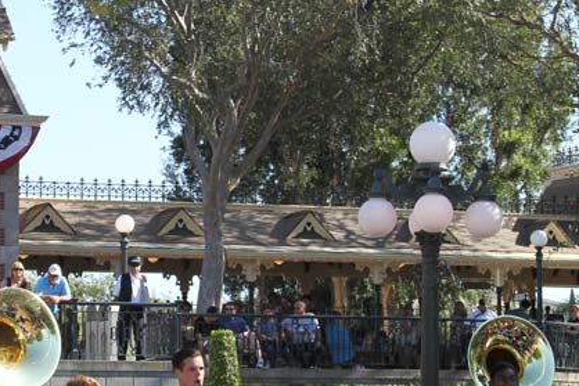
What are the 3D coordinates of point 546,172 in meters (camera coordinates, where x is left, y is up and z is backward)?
(-6.97, 0.56, -47.57)

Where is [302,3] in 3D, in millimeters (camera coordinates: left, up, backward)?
(-245, 3600, -33177)

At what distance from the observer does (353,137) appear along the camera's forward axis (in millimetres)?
40634

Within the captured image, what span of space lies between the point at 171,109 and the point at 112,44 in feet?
7.68

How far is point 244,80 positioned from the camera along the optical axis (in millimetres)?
33426

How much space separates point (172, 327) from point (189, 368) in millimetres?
16569

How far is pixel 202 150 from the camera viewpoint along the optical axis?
43.0 metres

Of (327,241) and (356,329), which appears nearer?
(356,329)

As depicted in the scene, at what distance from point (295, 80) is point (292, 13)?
5.84 feet

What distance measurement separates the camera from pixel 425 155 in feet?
40.3

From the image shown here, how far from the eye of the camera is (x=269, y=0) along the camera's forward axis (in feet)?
107

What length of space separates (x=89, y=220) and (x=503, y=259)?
9.43 metres

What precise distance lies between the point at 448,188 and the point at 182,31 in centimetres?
2063

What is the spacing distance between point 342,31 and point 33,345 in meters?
23.3

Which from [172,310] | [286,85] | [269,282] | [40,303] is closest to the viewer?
[40,303]

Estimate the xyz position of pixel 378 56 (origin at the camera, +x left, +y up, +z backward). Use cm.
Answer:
(-177, 273, -3481)

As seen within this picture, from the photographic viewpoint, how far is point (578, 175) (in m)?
47.7

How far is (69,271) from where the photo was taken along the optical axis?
39253 mm

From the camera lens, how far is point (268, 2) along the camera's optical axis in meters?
32.9

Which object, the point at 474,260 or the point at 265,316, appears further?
the point at 474,260

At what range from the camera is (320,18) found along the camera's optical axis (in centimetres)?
3350

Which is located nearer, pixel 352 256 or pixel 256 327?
pixel 256 327

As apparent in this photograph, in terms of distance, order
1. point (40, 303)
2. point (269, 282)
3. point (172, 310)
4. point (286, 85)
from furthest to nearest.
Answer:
point (269, 282) > point (286, 85) > point (172, 310) > point (40, 303)
